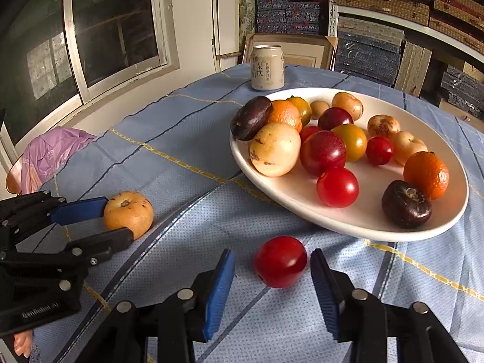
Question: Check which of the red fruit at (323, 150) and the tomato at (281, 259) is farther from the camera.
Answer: the red fruit

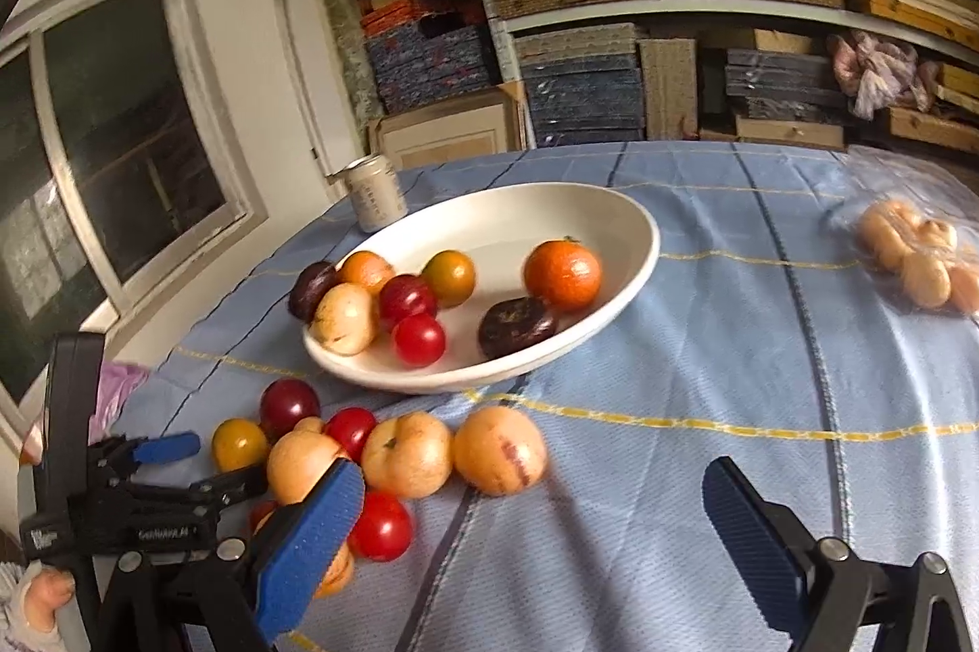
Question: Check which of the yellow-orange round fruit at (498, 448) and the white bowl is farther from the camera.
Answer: the white bowl

